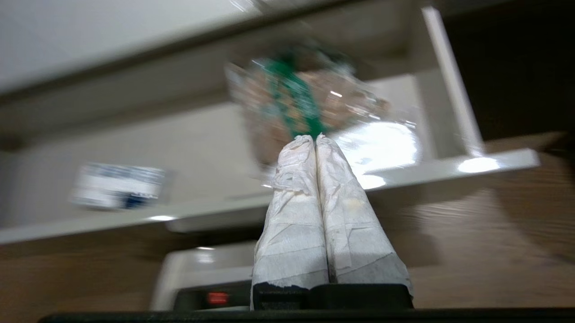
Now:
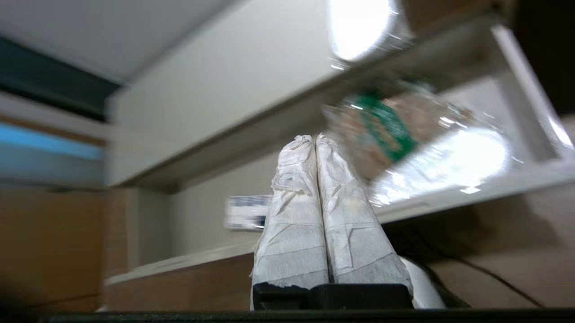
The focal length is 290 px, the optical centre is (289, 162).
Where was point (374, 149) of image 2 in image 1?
[278, 126]
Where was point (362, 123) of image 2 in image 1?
[269, 91]
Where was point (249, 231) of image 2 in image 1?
[104, 210]
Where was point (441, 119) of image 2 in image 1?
[355, 106]
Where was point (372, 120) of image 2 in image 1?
[280, 90]
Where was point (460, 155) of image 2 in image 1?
[369, 149]
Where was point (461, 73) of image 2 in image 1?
[382, 65]
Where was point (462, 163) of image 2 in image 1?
[369, 157]
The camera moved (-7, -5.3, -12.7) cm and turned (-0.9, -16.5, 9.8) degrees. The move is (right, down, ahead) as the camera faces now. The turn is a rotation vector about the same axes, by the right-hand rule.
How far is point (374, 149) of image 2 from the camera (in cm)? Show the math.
Same point in image 1: (278, 126)
Lens distortion: small
Corrected for the turn = (278, 126) rotated by (0.9, 16.5, -9.8) degrees = (356, 115)
Disparity in y = 115 - 149 = -34 px
Pixels from centre = 115 - 162 = -47 px
Depth = (focal length * move down - pixels from centre * move ahead) / disparity = (290 * (-5.3) - (-47) * (-12.7)) / (-34) = (-1537 - 596.9) / (-34) = -2133.9 / (-34) = 62.8 cm
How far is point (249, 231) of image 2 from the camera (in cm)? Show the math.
Same point in image 1: (104, 210)
Lens distortion: small
Corrected for the turn = (104, 210) rotated by (0.9, 16.5, -9.8) degrees = (214, 220)
Disparity in x = 214 - 249 = -35 px
Pixels from centre = 214 - 289 = -75 px
Depth = (focal length * move right - pixels from centre * move ahead) / disparity = (290 * (-7) - (-75) * (-12.7)) / (-35) = (-2030 - 952.5) / (-35) = -2982.5 / (-35) = 85.2 cm
